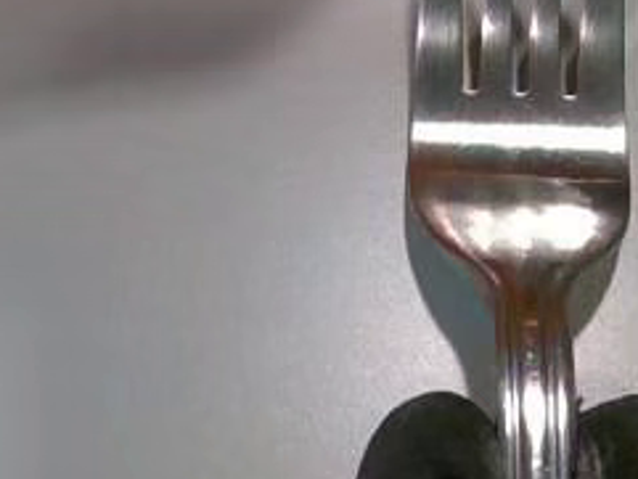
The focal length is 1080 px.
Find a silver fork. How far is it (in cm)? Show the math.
Position in the image: (520, 133)
Opposite edges: (435, 236), (620, 236)
Span in the image = 620 − 435 = 185 px
True span ≈ 1.9 cm
Depth = focal length × true span ÷ span in the image = 1080 × 1.9 ÷ 185 = 11.1 cm
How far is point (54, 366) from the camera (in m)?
0.11
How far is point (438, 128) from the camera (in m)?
0.11
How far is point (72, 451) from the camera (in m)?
0.11
